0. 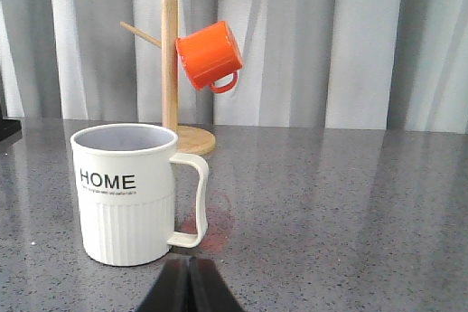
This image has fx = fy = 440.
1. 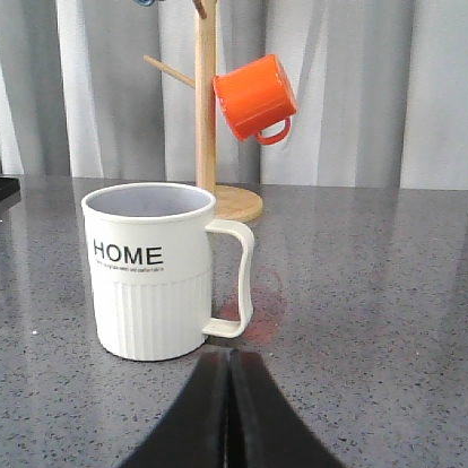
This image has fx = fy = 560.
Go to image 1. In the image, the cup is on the left.
